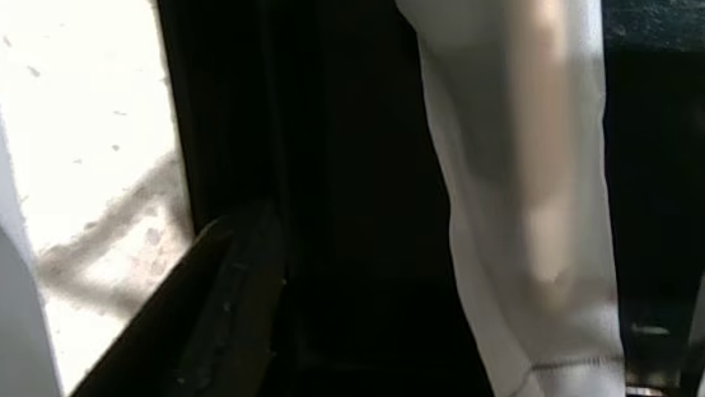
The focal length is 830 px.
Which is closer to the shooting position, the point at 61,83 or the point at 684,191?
the point at 684,191

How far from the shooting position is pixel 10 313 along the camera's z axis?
0.961 m

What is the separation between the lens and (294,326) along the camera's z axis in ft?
0.655

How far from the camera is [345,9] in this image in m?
0.171

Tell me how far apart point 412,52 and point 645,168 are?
0.177 feet

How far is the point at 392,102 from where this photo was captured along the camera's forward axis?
0.177 metres

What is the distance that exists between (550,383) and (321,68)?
8.5 centimetres

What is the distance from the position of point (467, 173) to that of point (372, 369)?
0.204 ft

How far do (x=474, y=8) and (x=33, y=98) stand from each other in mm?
110

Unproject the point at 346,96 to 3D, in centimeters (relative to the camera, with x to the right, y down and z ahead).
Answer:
(-0.1, -2.1, 17.8)

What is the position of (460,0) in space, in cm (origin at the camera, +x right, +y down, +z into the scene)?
(1.9, -3.5, 14.9)

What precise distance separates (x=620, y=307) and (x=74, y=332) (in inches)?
5.59

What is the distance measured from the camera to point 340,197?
0.614 feet

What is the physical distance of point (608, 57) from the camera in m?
0.162

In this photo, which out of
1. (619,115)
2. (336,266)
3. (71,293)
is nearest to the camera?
(619,115)

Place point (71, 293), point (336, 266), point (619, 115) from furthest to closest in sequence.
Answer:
point (71, 293) → point (336, 266) → point (619, 115)

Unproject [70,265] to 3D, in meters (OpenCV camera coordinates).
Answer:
(-0.071, 0.017, 0.221)

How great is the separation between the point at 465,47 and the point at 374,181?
0.042 m

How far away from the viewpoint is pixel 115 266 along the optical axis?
0.218 metres

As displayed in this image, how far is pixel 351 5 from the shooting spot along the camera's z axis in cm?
17.0

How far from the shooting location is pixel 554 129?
6.17 inches

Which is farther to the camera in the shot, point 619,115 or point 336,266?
point 336,266

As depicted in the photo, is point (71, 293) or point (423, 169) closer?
point (423, 169)
